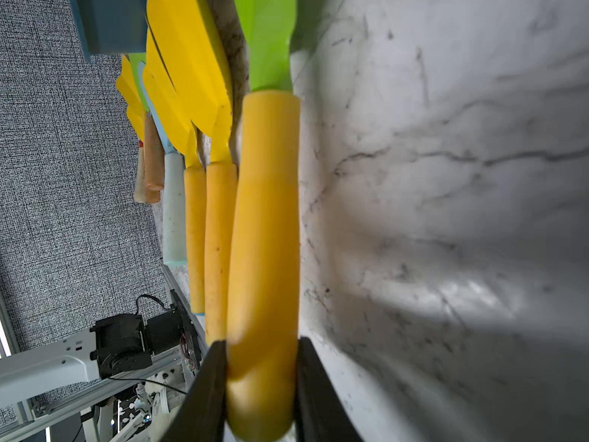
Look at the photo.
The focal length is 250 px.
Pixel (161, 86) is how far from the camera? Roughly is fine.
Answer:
It's about 20 cm away.
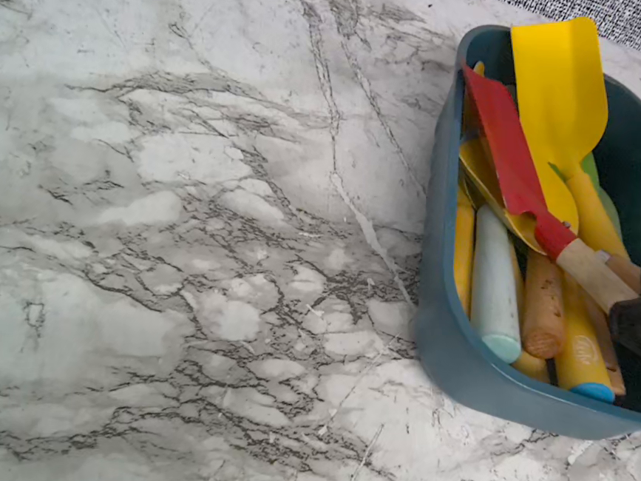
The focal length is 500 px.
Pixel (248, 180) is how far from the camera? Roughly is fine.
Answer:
It's about 29 cm away.
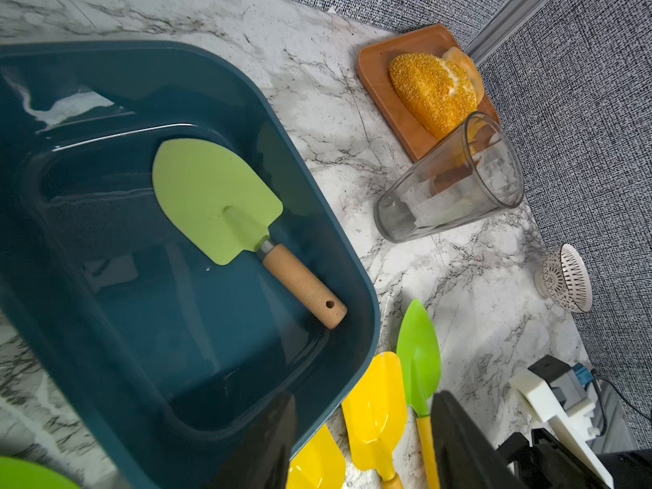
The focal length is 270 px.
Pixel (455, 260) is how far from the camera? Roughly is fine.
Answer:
It's about 36 cm away.
